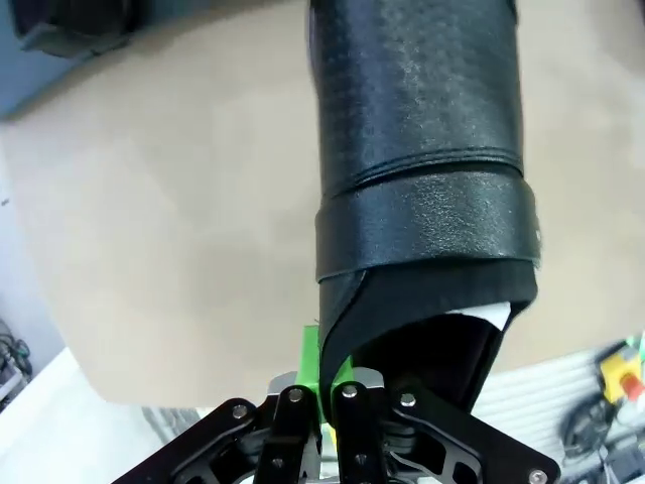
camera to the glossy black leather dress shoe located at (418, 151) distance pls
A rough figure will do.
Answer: The camera is separated from the glossy black leather dress shoe located at (418, 151) by 9 centimeters.
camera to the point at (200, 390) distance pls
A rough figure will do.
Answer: The camera is separated from the point at (200, 390) by 40 centimeters.
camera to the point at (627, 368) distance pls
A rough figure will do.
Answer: The camera is separated from the point at (627, 368) by 44 centimeters.
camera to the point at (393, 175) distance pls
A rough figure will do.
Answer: The camera is separated from the point at (393, 175) by 10 centimeters.
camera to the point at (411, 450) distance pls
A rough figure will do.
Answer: The camera is separated from the point at (411, 450) by 9 centimeters.
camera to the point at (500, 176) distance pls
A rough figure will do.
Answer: The camera is separated from the point at (500, 176) by 9 centimeters.
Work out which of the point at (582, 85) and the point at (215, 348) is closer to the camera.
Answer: Depth-wise, of the point at (582, 85) and the point at (215, 348), the nearer is the point at (582, 85).
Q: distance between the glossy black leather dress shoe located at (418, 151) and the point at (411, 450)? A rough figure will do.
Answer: The actual distance between the glossy black leather dress shoe located at (418, 151) and the point at (411, 450) is close to 9 centimeters.
